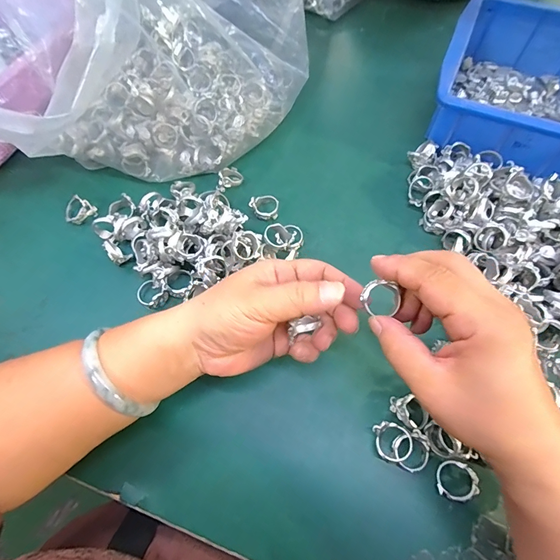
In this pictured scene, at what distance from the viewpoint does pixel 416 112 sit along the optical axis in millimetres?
415

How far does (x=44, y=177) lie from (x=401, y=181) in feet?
1.239

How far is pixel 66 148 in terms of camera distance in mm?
345

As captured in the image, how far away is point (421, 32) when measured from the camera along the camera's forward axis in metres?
0.469

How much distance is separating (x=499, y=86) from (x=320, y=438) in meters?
0.423

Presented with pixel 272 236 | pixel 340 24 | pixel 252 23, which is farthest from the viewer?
pixel 340 24

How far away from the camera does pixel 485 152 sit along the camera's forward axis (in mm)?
351

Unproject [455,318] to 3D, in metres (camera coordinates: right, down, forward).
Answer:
(0.088, 0.019, 0.180)

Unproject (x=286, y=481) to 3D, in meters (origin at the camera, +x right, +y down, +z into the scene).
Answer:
(0.005, 0.148, 0.263)

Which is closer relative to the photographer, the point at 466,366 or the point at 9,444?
the point at 466,366

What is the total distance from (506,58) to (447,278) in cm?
38.9

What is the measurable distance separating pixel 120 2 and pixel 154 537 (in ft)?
1.268

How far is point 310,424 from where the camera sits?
27.8 cm

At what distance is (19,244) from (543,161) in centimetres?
51.0

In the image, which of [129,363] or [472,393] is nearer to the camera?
[472,393]

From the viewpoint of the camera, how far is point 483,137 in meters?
0.341

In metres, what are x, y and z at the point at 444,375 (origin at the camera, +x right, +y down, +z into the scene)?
(0.085, 0.050, 0.185)

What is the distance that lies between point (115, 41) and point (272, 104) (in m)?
0.181

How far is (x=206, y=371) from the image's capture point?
23.6 cm

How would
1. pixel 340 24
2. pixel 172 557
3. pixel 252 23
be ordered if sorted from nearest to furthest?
1. pixel 172 557
2. pixel 252 23
3. pixel 340 24

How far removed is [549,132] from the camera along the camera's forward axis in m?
0.310

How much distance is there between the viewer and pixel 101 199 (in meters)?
0.373

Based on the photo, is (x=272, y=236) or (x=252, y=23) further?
(x=252, y=23)
